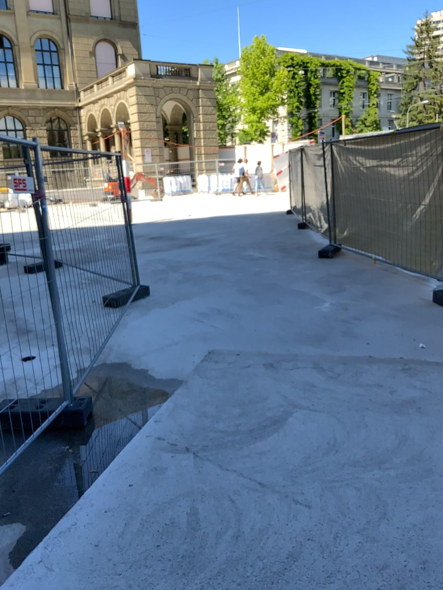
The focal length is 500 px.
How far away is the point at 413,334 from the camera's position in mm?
4762

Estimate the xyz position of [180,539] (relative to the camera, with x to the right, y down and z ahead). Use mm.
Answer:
(-183, 1062, 2143)

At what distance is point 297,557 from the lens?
2.00 metres

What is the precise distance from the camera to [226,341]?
4.91 meters

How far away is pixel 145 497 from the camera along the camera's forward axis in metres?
2.46

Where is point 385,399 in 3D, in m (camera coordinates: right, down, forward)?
(1.14, 0.74, 3.47)

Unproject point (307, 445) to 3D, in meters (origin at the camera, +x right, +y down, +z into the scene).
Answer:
(0.50, 0.89, 2.91)

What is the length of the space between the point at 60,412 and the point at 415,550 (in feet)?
8.14

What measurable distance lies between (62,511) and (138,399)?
1.35 m

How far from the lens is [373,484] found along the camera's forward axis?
2.50m

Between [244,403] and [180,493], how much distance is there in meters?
1.14

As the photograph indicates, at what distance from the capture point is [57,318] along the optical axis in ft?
11.2

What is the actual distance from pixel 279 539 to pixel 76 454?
1.58m

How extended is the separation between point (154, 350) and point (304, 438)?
7.17ft

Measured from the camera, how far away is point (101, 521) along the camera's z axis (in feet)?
7.56

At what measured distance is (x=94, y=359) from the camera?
4.68 meters

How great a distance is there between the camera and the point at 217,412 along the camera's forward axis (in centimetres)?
342
